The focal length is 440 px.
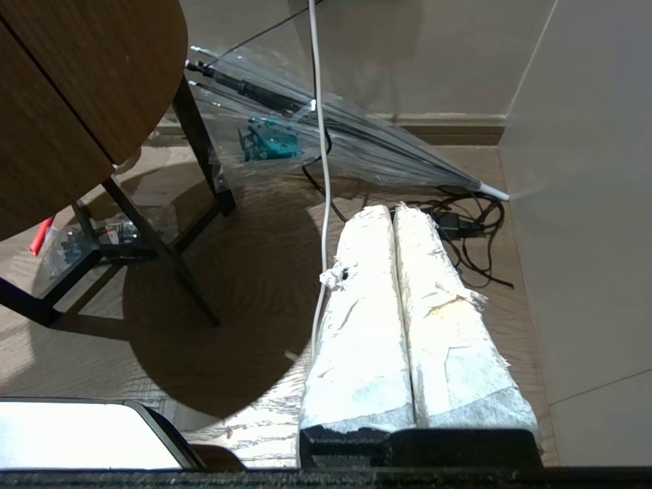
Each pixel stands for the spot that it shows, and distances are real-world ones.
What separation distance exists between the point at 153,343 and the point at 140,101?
0.490m

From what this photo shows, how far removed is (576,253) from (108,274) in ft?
2.477

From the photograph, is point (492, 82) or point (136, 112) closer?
point (136, 112)

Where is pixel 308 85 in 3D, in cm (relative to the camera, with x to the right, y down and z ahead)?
(-3.0, -27.6, 75.3)

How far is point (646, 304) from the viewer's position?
418 mm

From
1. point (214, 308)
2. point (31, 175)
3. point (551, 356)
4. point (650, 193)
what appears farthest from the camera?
point (214, 308)

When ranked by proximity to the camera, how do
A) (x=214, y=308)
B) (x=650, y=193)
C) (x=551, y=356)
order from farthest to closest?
(x=214, y=308), (x=551, y=356), (x=650, y=193)

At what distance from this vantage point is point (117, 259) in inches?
31.39

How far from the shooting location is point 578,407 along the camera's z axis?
55.4 cm

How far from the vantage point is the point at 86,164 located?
12.98 inches

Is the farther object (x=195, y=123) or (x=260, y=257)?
(x=260, y=257)

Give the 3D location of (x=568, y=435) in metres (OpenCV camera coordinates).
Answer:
(0.340, 0.268, 0.579)

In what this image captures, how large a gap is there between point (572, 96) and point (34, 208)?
618 mm

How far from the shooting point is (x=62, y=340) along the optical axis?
0.735m

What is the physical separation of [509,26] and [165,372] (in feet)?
2.504

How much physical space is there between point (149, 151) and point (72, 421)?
2.046 feet

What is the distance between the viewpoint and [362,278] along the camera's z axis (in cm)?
9.3

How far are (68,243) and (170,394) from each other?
1.146ft

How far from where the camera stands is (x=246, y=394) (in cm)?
68.5

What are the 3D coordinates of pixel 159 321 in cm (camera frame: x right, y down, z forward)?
(-27.7, 12.9, 74.5)

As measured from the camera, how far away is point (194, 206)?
34.10 inches

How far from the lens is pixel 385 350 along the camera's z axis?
0.080 metres

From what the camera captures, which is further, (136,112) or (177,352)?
(177,352)
